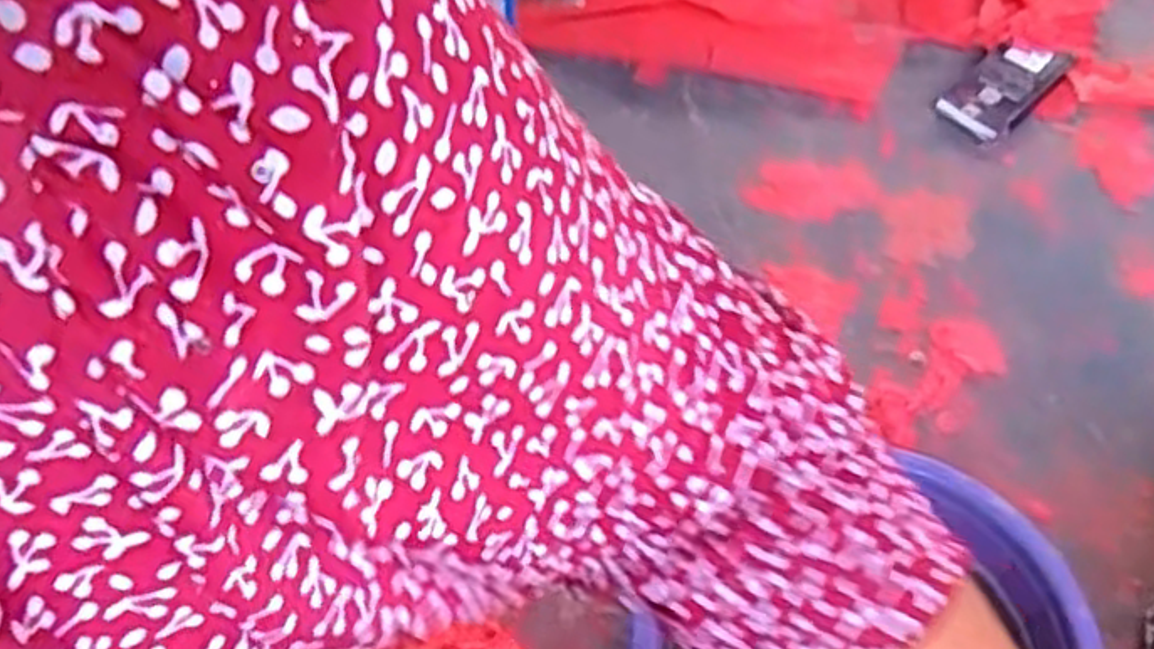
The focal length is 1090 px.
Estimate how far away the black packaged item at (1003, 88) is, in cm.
110.6
